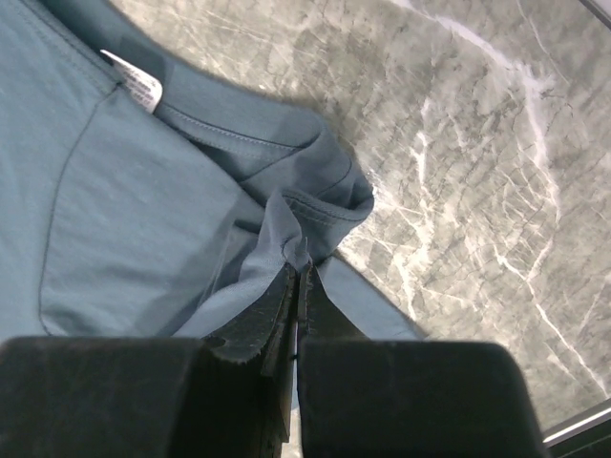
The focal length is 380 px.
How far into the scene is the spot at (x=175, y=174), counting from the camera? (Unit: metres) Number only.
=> 0.196
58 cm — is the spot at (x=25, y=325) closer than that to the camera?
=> yes
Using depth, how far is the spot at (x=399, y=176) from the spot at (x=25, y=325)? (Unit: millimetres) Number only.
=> 282
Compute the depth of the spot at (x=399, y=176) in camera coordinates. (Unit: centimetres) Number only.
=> 19.3
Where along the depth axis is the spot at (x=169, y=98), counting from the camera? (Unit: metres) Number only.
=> 0.180
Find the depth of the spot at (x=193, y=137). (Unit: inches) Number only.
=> 7.4
